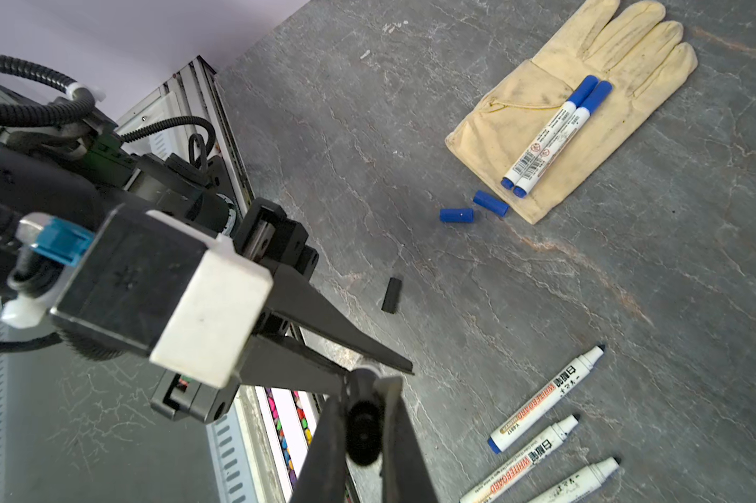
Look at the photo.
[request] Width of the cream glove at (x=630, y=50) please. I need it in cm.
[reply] 13.0 cm
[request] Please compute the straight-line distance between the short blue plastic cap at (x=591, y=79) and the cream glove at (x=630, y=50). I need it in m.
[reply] 0.055 m
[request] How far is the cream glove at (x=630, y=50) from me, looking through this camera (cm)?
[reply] 36.9 cm
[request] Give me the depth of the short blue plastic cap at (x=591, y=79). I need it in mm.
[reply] 361 mm
